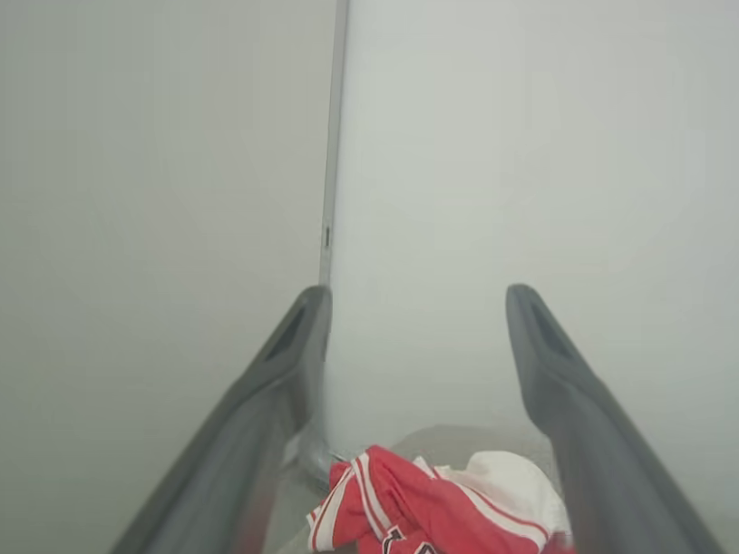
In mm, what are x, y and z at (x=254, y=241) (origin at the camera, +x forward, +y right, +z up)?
(688, -170, 53)

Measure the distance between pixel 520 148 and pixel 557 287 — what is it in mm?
203

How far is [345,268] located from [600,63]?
51.8 centimetres

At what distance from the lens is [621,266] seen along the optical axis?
0.542 m

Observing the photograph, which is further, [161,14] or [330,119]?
[330,119]

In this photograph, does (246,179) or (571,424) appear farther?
(246,179)

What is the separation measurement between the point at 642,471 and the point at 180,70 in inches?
24.54

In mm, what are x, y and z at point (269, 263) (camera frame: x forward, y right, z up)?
(719, -154, 21)

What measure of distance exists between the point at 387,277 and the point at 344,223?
0.416 ft

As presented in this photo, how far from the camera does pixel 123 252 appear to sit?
0.553 meters

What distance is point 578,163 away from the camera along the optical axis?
1.806 feet

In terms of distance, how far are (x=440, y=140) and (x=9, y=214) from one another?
516 mm

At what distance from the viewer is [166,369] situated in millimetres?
626

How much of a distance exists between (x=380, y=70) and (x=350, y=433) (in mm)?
666

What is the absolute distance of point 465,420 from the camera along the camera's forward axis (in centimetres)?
72.9

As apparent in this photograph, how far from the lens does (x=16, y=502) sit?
51.9cm

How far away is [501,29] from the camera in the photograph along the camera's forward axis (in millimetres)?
578

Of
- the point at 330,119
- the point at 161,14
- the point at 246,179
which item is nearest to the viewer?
the point at 161,14

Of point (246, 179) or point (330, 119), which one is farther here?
point (330, 119)

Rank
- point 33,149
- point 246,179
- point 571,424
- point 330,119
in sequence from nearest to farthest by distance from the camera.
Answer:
point 571,424 → point 33,149 → point 246,179 → point 330,119

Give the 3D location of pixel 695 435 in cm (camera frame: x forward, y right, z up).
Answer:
(52.0, 41.8, -20.7)

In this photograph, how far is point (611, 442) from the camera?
0.060 metres

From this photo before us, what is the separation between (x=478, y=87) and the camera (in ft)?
2.012
